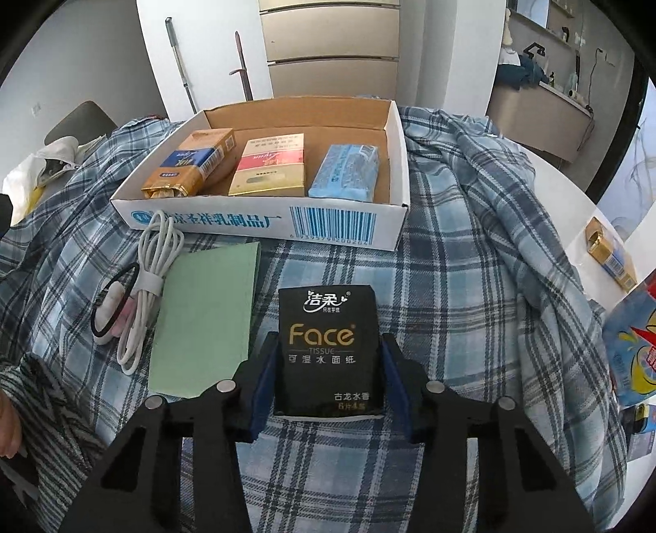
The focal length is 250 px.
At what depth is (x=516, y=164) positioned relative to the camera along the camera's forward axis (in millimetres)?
167

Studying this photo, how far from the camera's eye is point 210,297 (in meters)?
0.136

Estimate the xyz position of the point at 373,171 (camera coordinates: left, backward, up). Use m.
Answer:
(-0.035, -0.177, 0.078)

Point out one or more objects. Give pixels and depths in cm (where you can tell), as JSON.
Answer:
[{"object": "blue-yellow bag", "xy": [632, 353]}, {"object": "yellow-blue packet", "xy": [193, 164], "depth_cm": 16.7}, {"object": "red-gold packet", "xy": [271, 168], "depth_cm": 17.6}, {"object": "blue tissue pack", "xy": [345, 172], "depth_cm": 16.0}, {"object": "open cardboard box", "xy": [263, 222], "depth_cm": 15.1}, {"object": "striped sleeve", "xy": [49, 410]}]

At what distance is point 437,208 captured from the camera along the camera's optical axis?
0.180 meters

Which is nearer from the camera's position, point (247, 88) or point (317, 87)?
point (317, 87)

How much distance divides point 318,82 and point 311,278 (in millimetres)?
1015

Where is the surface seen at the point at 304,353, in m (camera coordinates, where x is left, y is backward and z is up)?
(0.010, -0.105, -0.034)

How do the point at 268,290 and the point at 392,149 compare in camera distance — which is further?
the point at 392,149

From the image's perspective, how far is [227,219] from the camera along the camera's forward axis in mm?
153

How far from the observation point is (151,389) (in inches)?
4.33

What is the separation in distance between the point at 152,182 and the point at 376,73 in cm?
98.9

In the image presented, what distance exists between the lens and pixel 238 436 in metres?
0.061

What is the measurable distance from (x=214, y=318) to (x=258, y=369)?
57 mm

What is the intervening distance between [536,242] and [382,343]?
0.126 meters

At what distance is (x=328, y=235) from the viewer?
0.508ft

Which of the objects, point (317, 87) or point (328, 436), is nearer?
point (328, 436)

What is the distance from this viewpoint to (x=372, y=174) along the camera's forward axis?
0.175m
